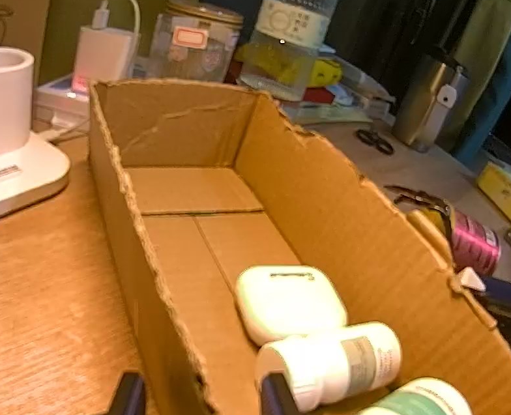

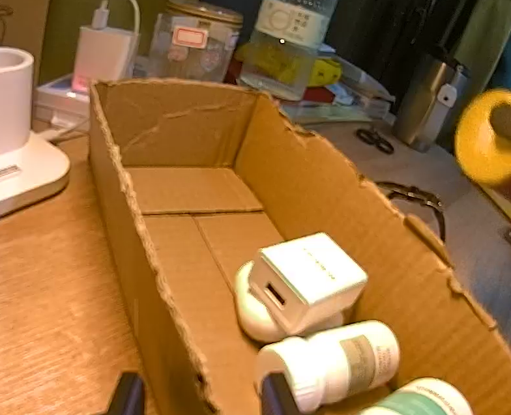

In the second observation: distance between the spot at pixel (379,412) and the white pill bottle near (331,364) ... 3.1 centimetres
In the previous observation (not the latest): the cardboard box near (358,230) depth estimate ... 20.6 centimetres
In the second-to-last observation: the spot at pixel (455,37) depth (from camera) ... 107.9 centimetres
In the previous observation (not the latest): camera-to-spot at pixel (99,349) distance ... 14.7 centimetres
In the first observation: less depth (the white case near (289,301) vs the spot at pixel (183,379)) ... The spot at pixel (183,379)
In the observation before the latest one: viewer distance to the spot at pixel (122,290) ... 17.1 centimetres
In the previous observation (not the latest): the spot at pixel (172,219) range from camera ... 23.3 centimetres
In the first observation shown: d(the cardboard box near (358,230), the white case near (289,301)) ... 5.7 centimetres
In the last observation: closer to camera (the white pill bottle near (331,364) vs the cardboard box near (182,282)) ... The white pill bottle
